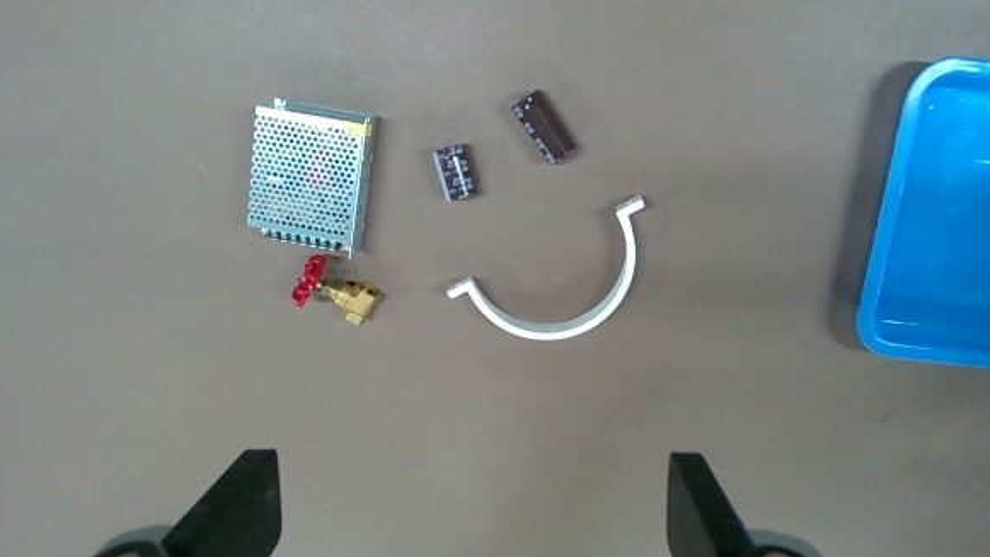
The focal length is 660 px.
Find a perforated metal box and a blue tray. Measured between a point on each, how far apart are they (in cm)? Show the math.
Perforated metal box: pixel (310, 150), depth ≈ 58.1 cm
Blue tray: pixel (958, 292), depth ≈ 60.7 cm
Offset in the image plane ≈ 60.4 cm
Depth offset = 60.7 − 58.1 = 2.6 cm
Straight-line distance = √(offset in the image plane² + depth offset²) = √(60.4² + 2.6²) = 60.5 cm
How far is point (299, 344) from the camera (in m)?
0.661
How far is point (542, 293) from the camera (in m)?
0.634
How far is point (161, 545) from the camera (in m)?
0.114
